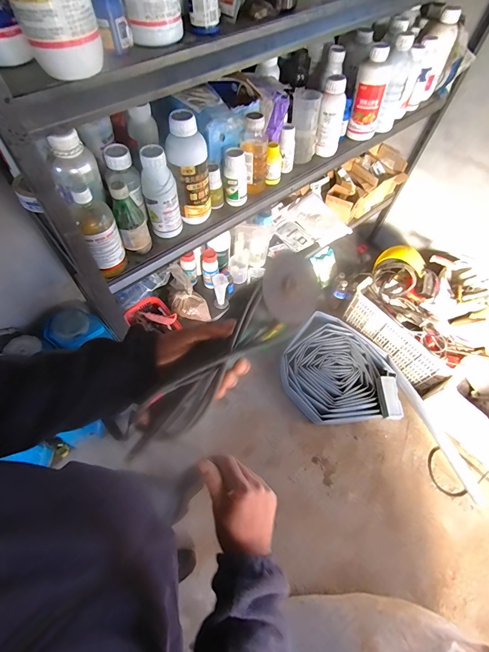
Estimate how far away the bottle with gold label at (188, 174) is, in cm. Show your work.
Opposite edges: (177, 109), (201, 224)
Physical span ≈ 25.9 cm
Span in the image = √((201 − 177)² + (224 − 109)²) = 117 px
Focal length ≈ 320 px
Distance from the camera = focal length × physical span / span in the image = 320 × 25.9 / 117 = 70.8 cm
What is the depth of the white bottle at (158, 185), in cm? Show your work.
Opposite edges: (152, 144), (167, 238)
Physical span ≈ 21.1 cm
Span in the image = √((167 − 152)² + (238 − 144)²) = 95 px
Distance from the camera = focal length × physical span / span in the image = 320 × 21.1 / 95 = 71.1 cm
